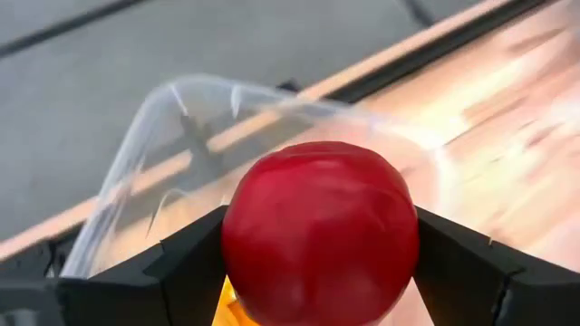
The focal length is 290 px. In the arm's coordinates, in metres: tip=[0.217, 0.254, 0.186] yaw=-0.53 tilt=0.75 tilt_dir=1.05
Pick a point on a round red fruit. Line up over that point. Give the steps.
Round red fruit: at (319, 230)
Where the gripper would land: (318, 217)
Gap right in the picture ≈ -0.002 m
Gap up in the picture ≈ -0.012 m
Picture right, in the arm's axes = (cos(yaw), sin(yaw)) = (cos(-0.53), sin(-0.53)) = (0.863, -0.506)
Picture up, in the arm's axes = (-sin(yaw), cos(yaw)) = (0.506, 0.863)
Move = gap right × picture right + gap up × picture up = -0.002 × (0.863, -0.506) + (-0.012) × (0.506, 0.863) = (-0.008, -0.009) m
Goal = tip + move = (0.217, 0.254) + (-0.008, -0.009) = (0.209, 0.245) m
Length of the move = √((-0.008)² + (-0.009)²) = 0.012 m
Already lined up (within 0.02 m)? 0.012 < 0.02, so yes
